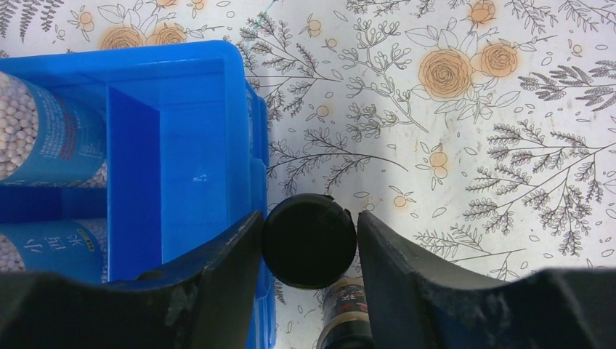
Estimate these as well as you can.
In three-dimensional space, how far apart are pixel column 461, row 18 and pixel column 73, row 261? Use cm. Just the number.
Answer:
31.1
If I drew a straight line from pixel column 550, row 175 to pixel column 360, row 190, how long would it be? Use cm. Just the number.
Answer:
13.8
Need the farther of pixel column 442, row 238 and pixel column 73, row 261 from the camera.
Answer:
pixel column 442, row 238
How much distance lies between pixel column 91, row 265 and pixel column 382, row 151, point to point? Use cm. Just the number.
Answer:
20.8
What depth would a depth sensor at the camera report for pixel column 550, row 175? Use cm. Just the number.
Answer:
22.7
What distance is pixel column 360, row 190 from the camera at? Use cm. Just the number.
Answer:
23.7
What distance is pixel column 461, row 18 from the camera at? Use cm. Just the number.
Answer:
23.9
Depth check: which is nearer the camera, pixel column 382, row 151 or pixel column 91, row 265?
Answer:
pixel column 91, row 265
